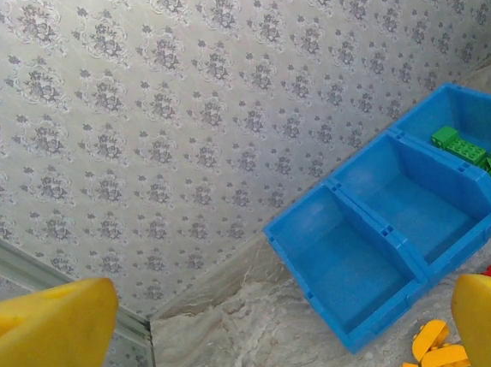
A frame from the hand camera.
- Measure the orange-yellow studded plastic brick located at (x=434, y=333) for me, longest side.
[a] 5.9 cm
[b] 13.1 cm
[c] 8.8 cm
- [a]
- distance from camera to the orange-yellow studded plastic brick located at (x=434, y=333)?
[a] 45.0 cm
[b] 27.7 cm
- [a]
